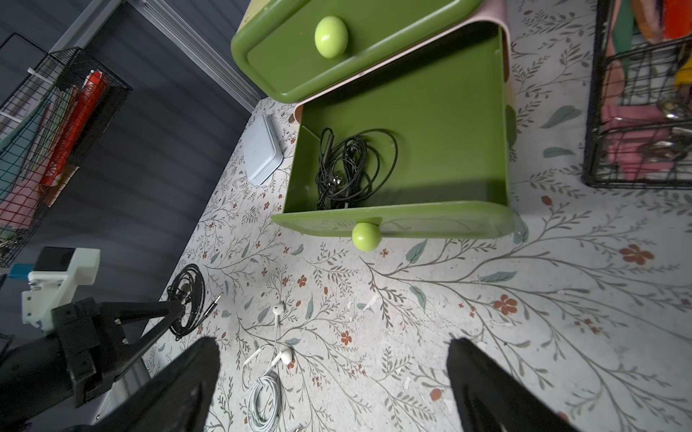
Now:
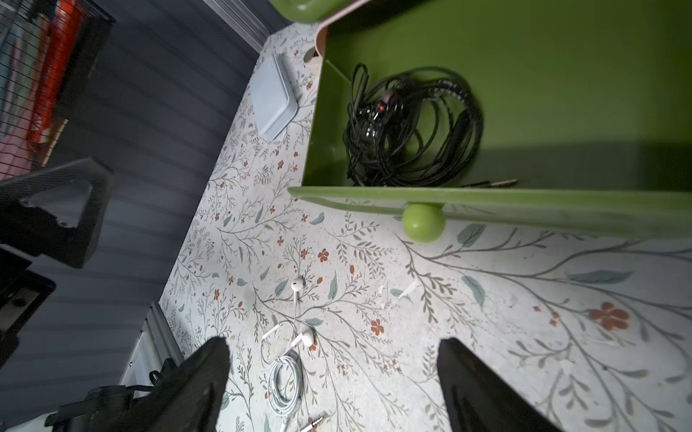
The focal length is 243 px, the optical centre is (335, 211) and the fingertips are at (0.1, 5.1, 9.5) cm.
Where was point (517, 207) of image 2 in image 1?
[425, 218]
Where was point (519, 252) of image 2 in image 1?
[448, 264]
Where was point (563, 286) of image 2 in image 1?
[476, 286]
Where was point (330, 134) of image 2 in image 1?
[306, 177]
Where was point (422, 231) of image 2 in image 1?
[364, 242]
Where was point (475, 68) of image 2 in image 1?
[405, 130]
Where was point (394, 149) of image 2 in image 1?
[350, 188]
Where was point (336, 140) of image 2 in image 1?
[310, 182]
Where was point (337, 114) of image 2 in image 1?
[311, 163]
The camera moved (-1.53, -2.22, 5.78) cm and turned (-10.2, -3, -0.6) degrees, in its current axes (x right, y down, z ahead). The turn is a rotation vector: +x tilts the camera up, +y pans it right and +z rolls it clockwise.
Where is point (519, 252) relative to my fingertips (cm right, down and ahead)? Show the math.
In image 1: (448, 264)
Lens distortion: small
Without the rotation = (448, 264) rotated by (10.2, 3, 0.6) degrees = (461, 222)
Disparity in x = 461 - 519 = -58 px
Pixels from centre = 461 - 335 = 126 px
Depth = (focal length * move right - pixels from centre * move ahead) / disparity = (243 * (-1.53) - 126 * 5.78) / (-58) = (-371.79 - 728.28) / (-58) = -1100.07 / (-58) = 19.0 cm
Right of the camera: about 14.5 cm
Down from the camera: about 3.0 cm
Offset = (right, down, depth) - fingertips = (14.5, 3.0, 19.0) - (0.1, 5.1, 9.5) = (14.4, -2.1, 9.5) cm
Would closing now pinch that exact spot? no
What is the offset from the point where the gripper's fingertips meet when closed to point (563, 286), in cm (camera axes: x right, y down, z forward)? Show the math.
In image 1: (476, 286)
Lens distortion: small
Without the rotation = (476, 286) rotated by (10.2, 3, 0.6) degrees = (487, 244)
Disparity in x = 487 - 563 = -76 px
Pixels from centre = 487 - 335 = 152 px
Depth = (focal length * move right - pixels from centre * move ahead) / disparity = (243 * (-1.53) - 152 * 5.78) / (-76) = (-371.79 - 878.56) / (-76) = -1250.35 / (-76) = 16.5 cm
Right of the camera: about 15.6 cm
Down from the camera: about 4.7 cm
Offset = (right, down, depth) - fingertips = (15.6, 4.7, 16.5) - (0.1, 5.1, 9.5) = (15.5, -0.4, 7.0) cm
Would closing now pinch that exact spot? no
